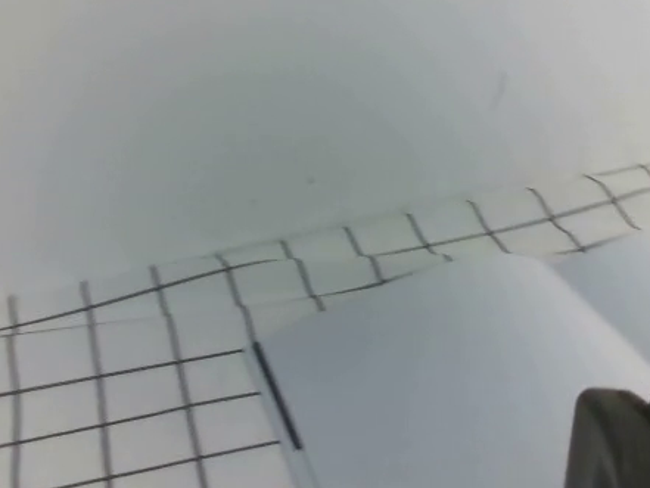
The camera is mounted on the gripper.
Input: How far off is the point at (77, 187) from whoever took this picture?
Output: 55.2 centimeters
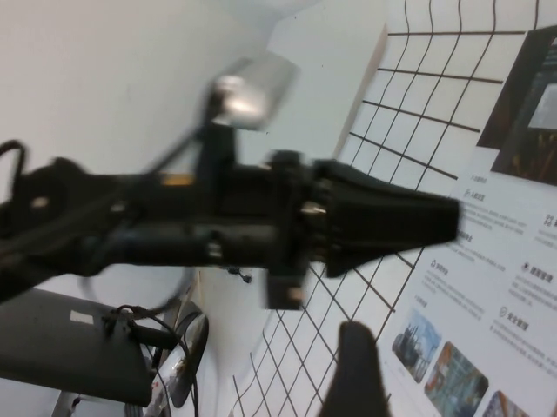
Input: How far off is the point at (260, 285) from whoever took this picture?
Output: 73.2 centimeters
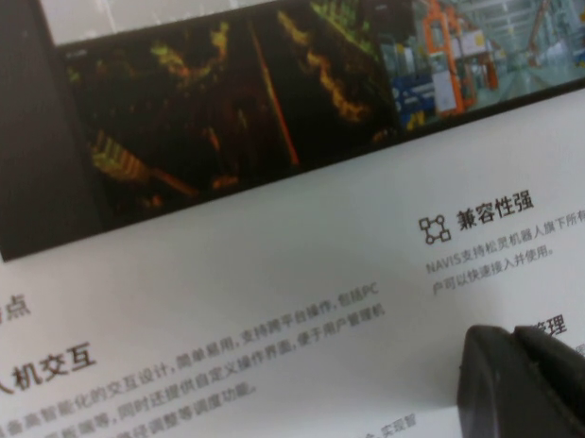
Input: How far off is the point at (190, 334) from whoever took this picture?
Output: 10.5 centimeters
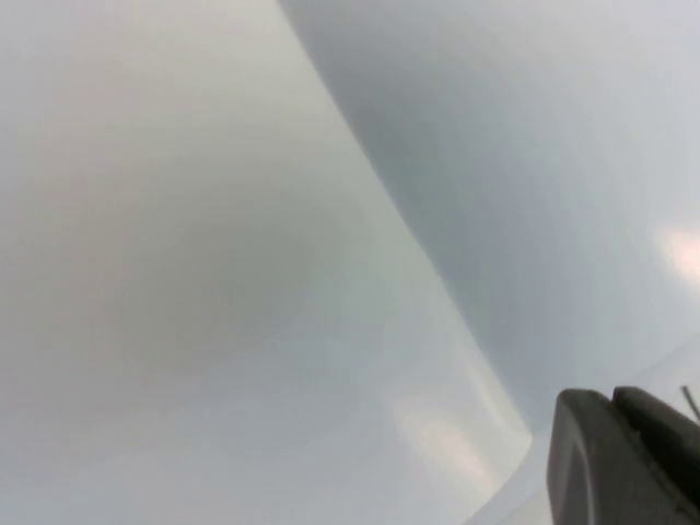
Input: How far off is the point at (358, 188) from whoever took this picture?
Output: 26.7 centimeters
